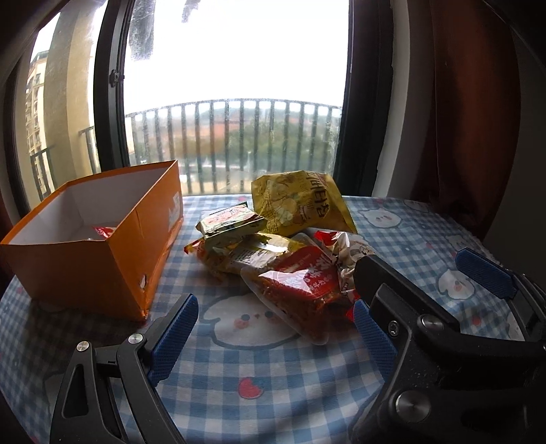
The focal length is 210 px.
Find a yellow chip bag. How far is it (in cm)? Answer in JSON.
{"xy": [294, 201], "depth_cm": 32.4}
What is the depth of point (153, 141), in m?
0.534
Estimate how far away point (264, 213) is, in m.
0.338
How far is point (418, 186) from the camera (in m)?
0.540
